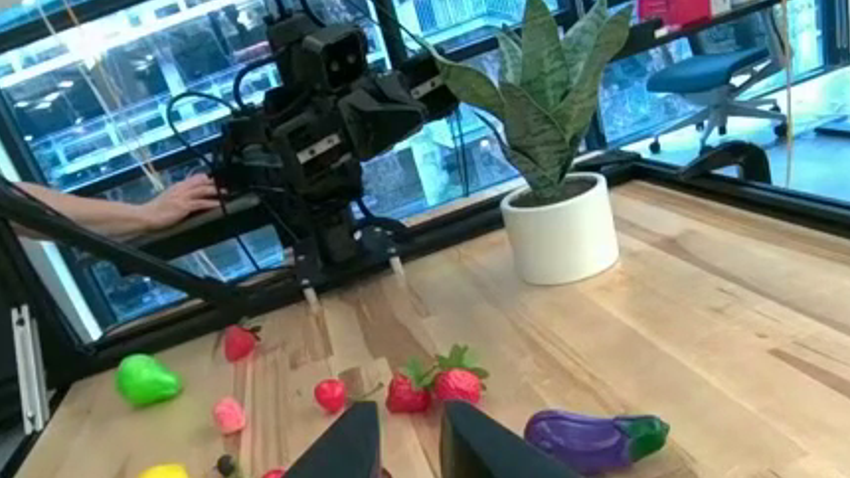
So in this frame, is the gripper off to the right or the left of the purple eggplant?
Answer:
left
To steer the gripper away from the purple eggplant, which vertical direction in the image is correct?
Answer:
up
